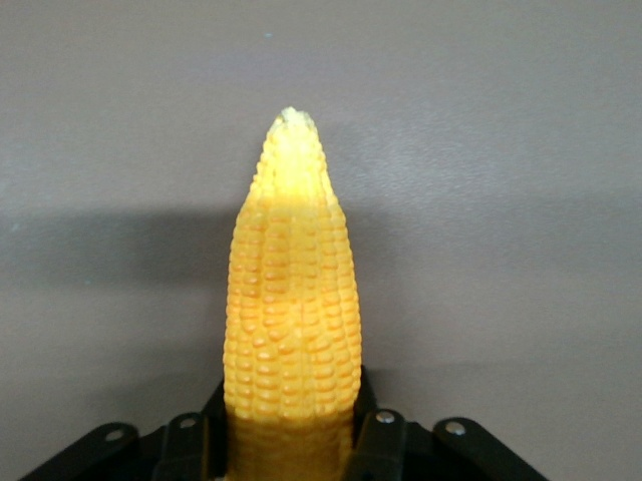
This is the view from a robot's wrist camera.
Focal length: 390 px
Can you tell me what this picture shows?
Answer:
An ear of yellow corn stands upright between the black fingers of a gripper, in front of a plain grey surface.
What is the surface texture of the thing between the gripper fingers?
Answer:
Bumpy, with rows of kernels
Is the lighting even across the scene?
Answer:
No, there are bright patches and shadows
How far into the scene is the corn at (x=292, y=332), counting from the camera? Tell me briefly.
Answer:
Relative to the camera, the corn at (x=292, y=332) sits at a depth of 0.117 m.
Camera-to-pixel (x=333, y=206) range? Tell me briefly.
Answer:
From the lens, pixel (x=333, y=206) is about 0.127 m away.
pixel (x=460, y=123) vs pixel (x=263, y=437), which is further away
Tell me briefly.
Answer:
Between pixel (x=460, y=123) and pixel (x=263, y=437), the greater distance from the camera belongs to pixel (x=460, y=123).
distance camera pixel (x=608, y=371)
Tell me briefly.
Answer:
From where the picture was taken, pixel (x=608, y=371) is about 0.149 m away.
